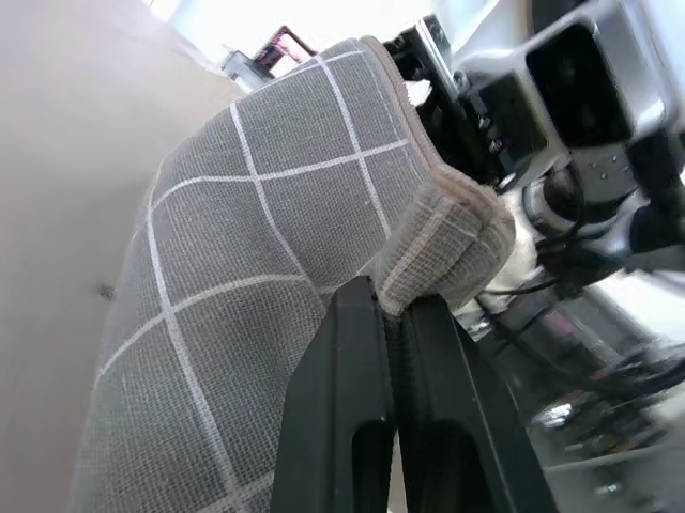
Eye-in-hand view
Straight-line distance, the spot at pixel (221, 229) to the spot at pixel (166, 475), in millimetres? Approximately 64 millimetres.
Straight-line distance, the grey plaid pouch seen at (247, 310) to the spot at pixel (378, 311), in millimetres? Approximately 41 millimetres.
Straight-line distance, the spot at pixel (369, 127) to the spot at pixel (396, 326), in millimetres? Approximately 88 millimetres.
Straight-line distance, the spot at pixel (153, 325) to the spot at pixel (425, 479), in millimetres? Approximately 71 millimetres.
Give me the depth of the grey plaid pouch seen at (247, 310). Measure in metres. About 0.102 metres.
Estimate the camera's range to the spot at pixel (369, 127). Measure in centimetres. 14.4 centimetres from the camera.
